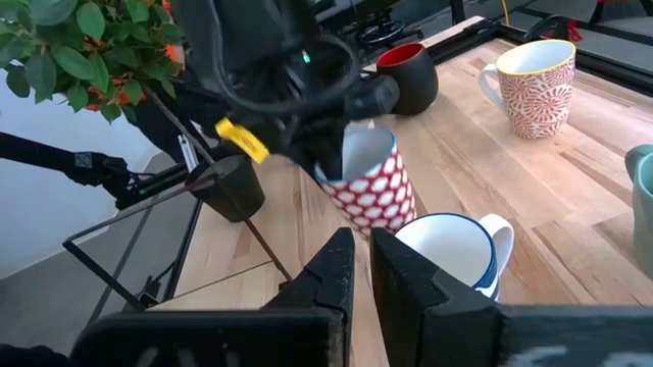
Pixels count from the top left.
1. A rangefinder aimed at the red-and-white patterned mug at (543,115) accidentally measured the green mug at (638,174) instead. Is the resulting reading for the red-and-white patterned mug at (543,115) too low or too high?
too low
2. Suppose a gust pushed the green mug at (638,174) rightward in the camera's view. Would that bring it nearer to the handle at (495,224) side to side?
no
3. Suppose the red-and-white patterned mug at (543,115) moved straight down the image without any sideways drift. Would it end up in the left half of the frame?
no
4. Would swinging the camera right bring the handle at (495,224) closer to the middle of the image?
yes
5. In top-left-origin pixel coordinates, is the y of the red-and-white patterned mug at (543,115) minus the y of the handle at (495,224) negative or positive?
negative
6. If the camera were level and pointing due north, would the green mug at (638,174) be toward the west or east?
east
